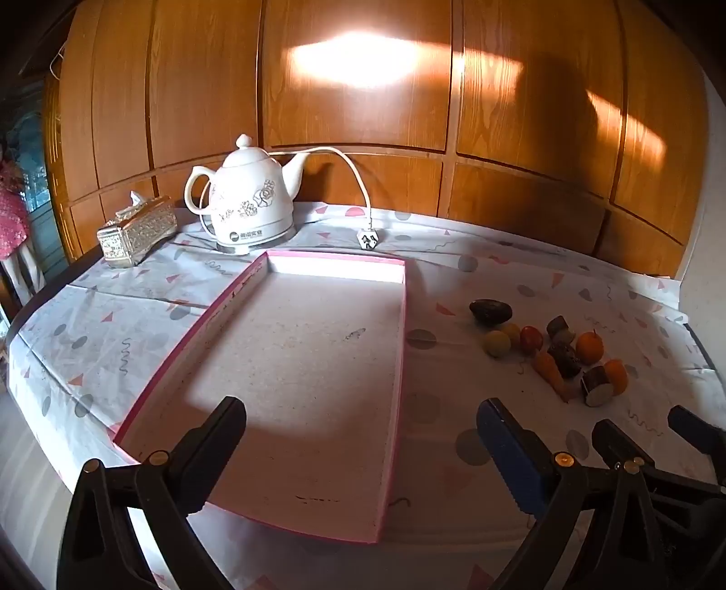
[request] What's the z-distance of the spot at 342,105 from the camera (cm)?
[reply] 41.3 centimeters
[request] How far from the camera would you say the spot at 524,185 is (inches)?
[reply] 17.1 inches
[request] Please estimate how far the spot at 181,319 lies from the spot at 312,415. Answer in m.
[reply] 0.212 meters
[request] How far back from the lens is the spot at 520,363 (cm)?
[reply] 24.6 centimeters
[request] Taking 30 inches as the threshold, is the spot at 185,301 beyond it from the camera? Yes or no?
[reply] No
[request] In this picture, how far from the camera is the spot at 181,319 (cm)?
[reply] 28.4 centimeters
